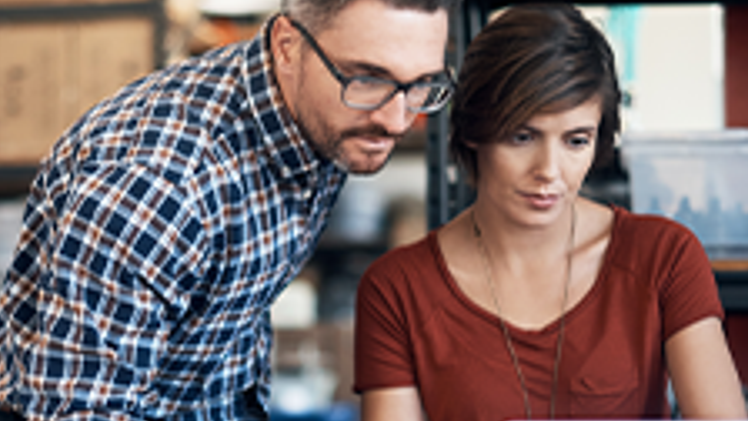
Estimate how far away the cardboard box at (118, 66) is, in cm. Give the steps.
Edge pixels: (84, 22), (84, 111)
Physical size ~ 27.6 cm
Apparent size = 111 - 22 = 89 px
Focal length ~ 1170 px
Depth = focal length * physical size / apparent size = 1170 * 27.6 / 89 = 362.8 cm
